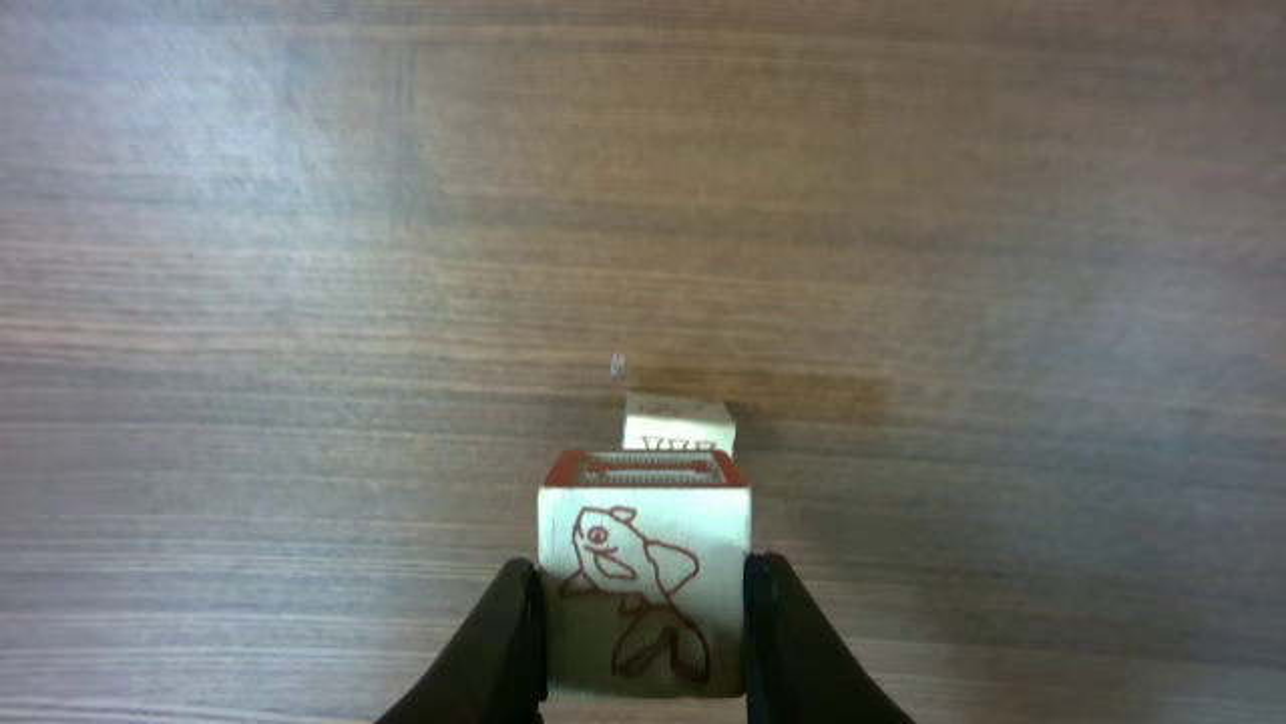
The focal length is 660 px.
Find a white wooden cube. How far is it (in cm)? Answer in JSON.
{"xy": [646, 511], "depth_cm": 9.1}
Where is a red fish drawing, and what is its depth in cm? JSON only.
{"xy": [635, 570], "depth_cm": 9.1}
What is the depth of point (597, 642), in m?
0.091
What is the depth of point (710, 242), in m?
0.201
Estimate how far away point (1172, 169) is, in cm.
19.9
